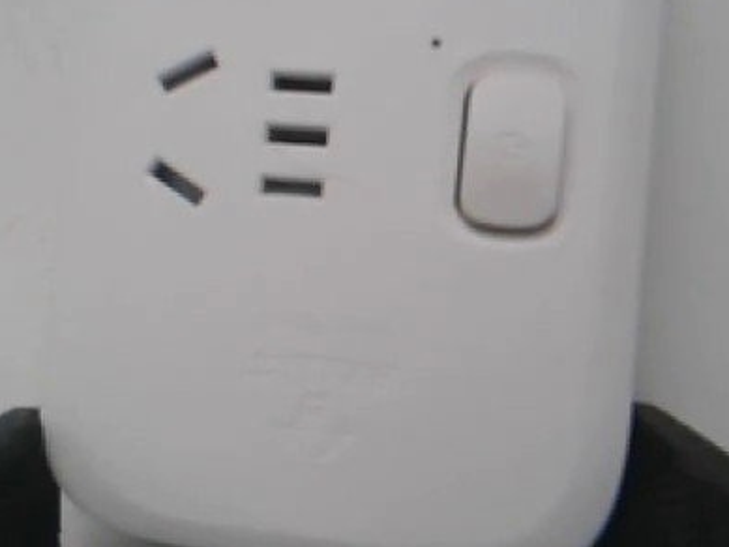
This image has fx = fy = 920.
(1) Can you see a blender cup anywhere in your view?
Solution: No, there is no blender cup in view.
(2) Where along the depth axis is the point @ [327, 310], counting from the camera?
Solution: 102 mm
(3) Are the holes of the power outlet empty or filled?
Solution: Empty
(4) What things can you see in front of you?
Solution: I can see a white socket panel with a rocker switch, a pale surface around it, and dark gripper tips at the lower edges.
(5) Is the gap between the camera and point [45, 349] smaller than 260 mm?
Solution: yep
